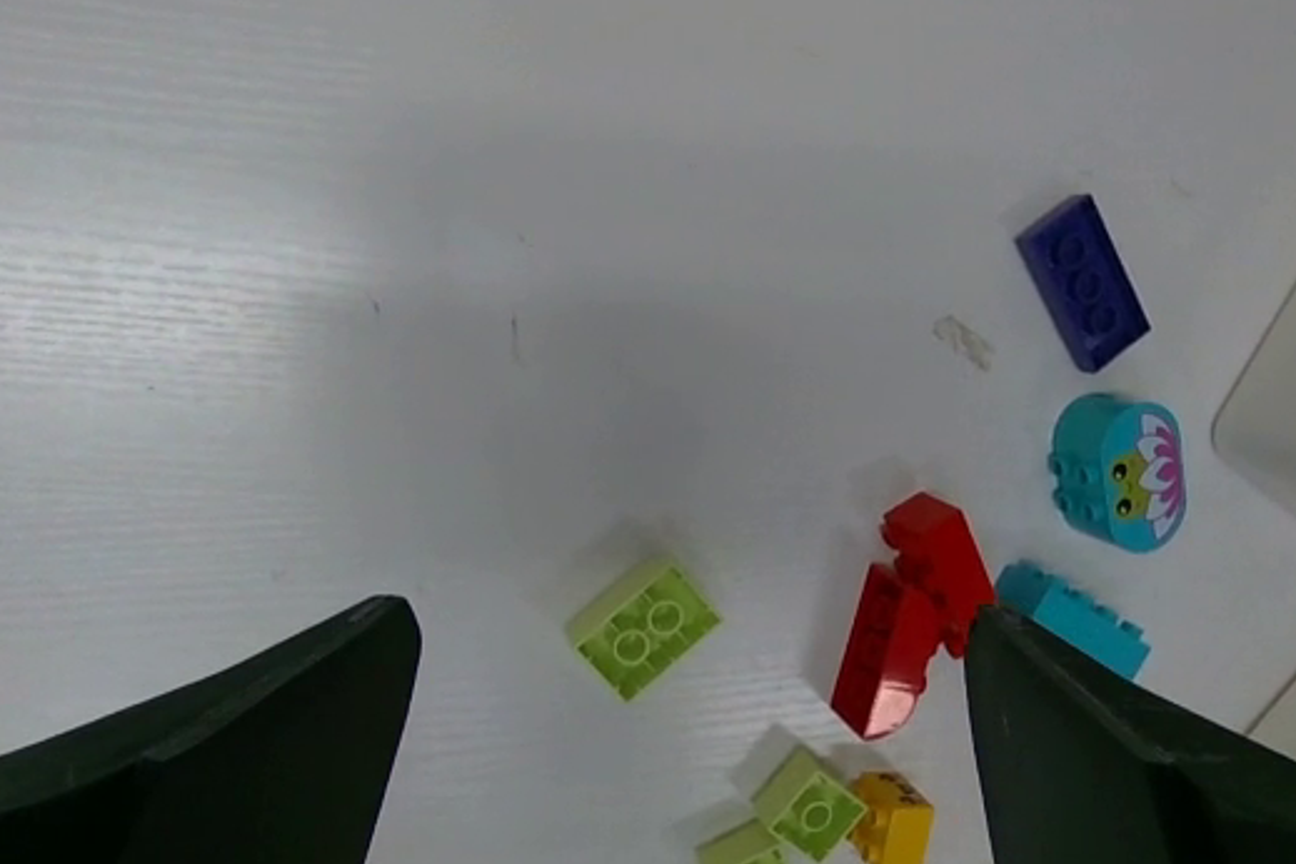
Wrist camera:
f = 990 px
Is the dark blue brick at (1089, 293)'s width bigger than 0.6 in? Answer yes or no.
yes
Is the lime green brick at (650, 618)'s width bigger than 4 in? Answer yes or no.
no
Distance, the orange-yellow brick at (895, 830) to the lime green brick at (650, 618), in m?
I'd say 0.139 m.
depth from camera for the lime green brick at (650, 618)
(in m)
About 0.349 m from the camera.
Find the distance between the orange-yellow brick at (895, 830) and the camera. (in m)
The camera is 0.395 m from the orange-yellow brick at (895, 830).
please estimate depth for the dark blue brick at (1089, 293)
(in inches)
Estimated at 15.3 in.
